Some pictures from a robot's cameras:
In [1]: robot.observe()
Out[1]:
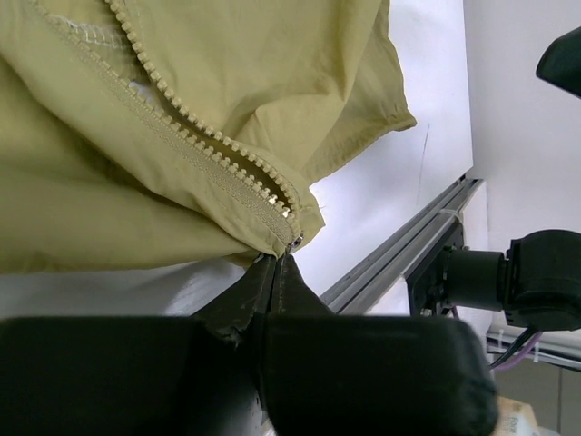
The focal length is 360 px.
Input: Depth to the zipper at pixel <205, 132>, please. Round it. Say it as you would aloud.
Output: Thirteen centimetres.
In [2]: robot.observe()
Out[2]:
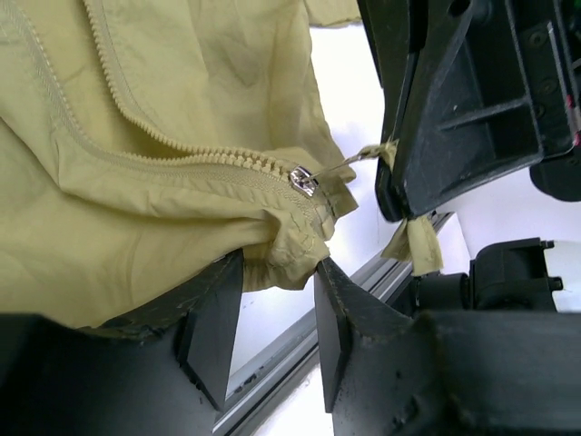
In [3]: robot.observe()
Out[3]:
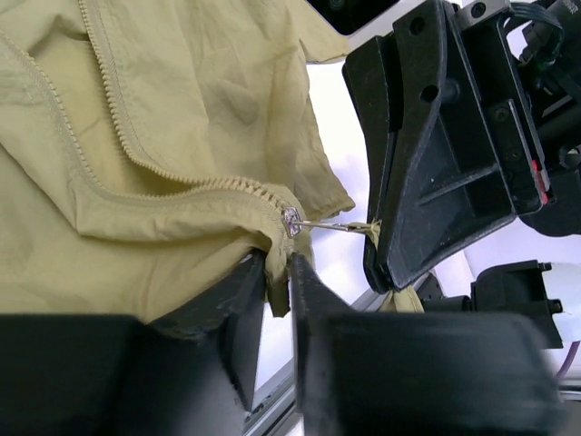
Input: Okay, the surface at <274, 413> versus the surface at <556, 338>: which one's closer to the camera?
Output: The surface at <274, 413>.
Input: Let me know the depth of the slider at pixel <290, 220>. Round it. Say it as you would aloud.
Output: Fifteen centimetres.
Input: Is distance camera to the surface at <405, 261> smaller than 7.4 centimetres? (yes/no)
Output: No.
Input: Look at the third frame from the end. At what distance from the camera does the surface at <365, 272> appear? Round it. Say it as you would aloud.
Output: Twenty-nine centimetres.
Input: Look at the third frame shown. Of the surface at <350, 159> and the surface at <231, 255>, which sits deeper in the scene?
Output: The surface at <350, 159>.
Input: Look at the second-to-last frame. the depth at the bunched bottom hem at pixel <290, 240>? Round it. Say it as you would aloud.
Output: Thirteen centimetres.
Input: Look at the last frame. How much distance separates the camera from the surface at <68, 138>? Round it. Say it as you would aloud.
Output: Nineteen centimetres.
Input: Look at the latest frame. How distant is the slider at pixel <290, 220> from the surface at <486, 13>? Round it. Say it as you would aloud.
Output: Twelve centimetres.
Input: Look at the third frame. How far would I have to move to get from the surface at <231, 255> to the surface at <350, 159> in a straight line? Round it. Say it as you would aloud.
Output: Thirty-three centimetres.
